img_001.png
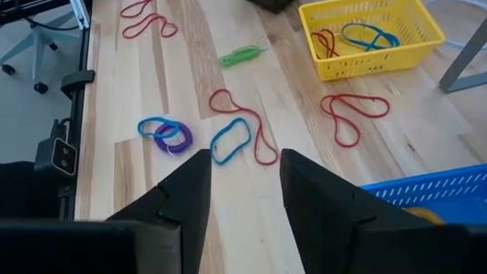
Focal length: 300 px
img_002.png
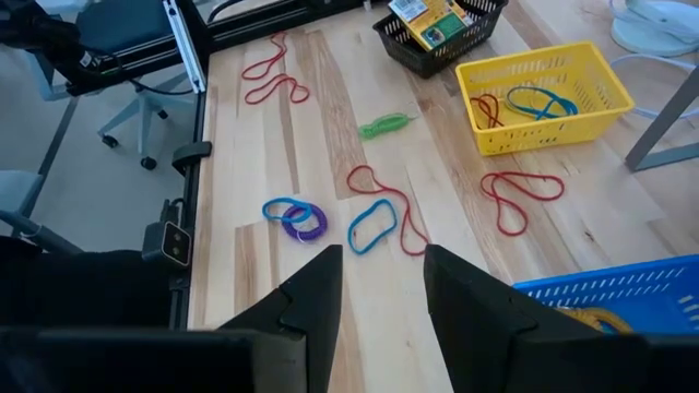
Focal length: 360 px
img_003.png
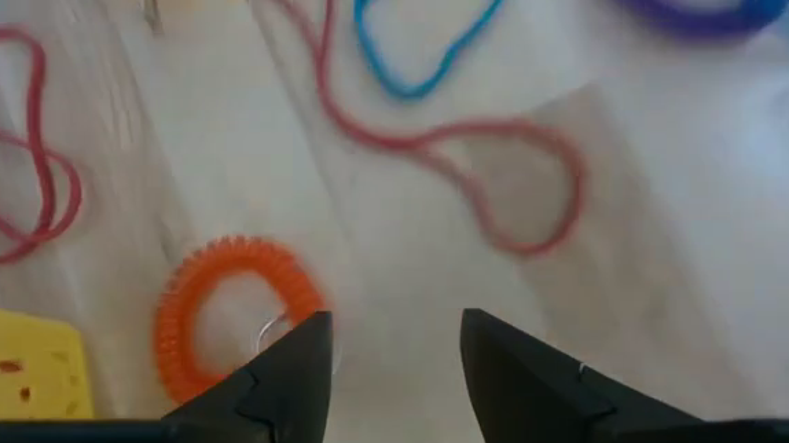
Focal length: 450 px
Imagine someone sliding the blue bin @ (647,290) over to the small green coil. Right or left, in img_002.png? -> left
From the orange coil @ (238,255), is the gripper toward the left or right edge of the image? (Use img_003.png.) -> right
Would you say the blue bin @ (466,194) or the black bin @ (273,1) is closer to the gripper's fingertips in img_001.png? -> the blue bin
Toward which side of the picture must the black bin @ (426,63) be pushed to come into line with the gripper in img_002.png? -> left
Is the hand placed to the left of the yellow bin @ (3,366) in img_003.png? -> no
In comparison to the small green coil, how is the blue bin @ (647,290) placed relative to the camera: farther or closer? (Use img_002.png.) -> closer
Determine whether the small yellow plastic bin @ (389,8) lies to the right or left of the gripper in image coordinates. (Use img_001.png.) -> right
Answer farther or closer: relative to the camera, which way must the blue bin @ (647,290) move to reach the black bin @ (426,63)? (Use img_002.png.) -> farther
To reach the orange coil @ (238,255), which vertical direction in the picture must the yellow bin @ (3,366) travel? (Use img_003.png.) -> up
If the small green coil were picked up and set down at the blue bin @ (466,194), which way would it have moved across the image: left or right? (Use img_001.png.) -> right
